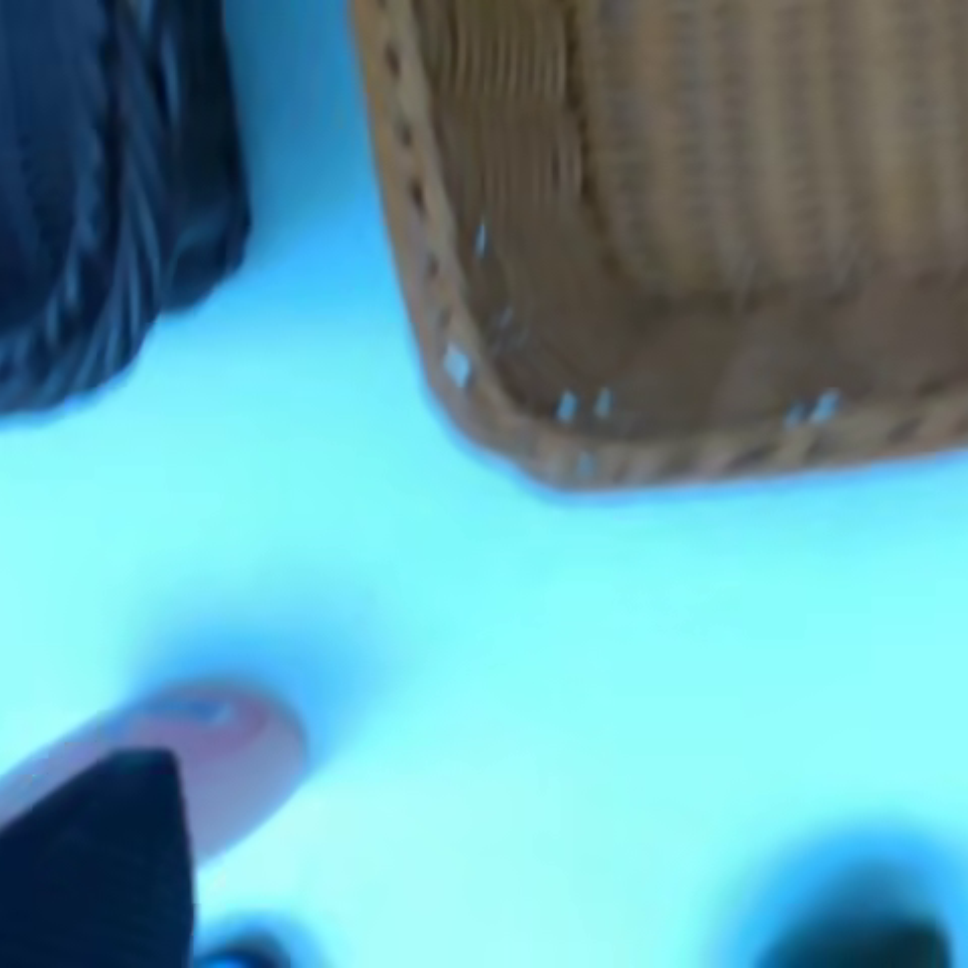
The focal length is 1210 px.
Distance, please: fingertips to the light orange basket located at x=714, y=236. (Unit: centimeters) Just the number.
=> 19.7
